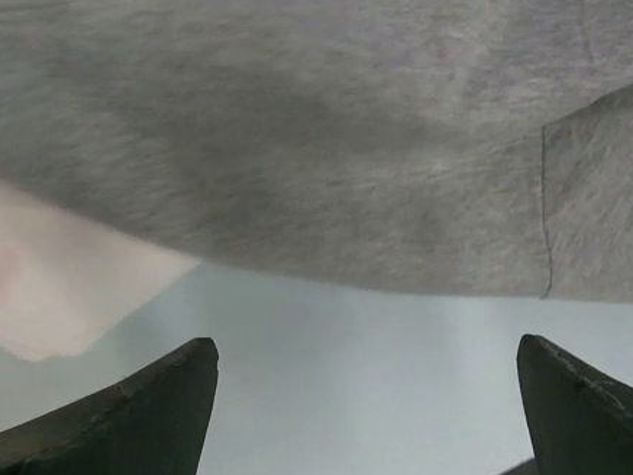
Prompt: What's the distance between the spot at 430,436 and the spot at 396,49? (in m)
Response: 0.167

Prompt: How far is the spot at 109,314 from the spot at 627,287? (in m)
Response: 0.209

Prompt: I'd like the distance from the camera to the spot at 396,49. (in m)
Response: 0.162

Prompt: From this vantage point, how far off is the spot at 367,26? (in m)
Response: 0.163

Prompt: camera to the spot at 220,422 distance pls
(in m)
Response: 0.240

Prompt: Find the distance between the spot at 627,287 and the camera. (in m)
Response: 0.225

